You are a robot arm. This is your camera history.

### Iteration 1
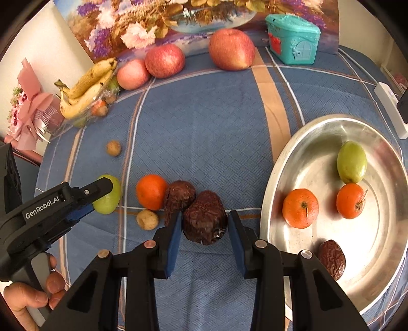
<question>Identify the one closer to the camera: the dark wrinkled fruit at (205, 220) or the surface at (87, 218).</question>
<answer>dark wrinkled fruit at (205, 220)</answer>
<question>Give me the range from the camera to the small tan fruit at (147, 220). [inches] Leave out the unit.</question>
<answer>6.2</answer>
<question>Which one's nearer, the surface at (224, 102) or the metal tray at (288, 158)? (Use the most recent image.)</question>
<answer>metal tray at (288, 158)</answer>
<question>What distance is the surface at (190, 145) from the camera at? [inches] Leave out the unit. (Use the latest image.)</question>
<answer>7.3</answer>

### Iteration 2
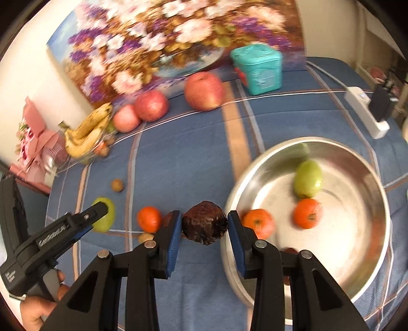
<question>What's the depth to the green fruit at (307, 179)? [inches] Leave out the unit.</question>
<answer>5.9</answer>
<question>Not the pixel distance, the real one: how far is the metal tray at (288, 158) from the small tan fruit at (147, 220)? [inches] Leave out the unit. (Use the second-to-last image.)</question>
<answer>6.0</answer>
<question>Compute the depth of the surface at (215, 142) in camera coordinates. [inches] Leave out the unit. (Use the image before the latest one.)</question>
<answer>7.0</answer>
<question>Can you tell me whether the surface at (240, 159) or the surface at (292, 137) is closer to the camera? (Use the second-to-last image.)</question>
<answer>surface at (292, 137)</answer>
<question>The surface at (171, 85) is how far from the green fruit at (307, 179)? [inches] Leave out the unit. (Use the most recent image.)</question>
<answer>13.4</answer>
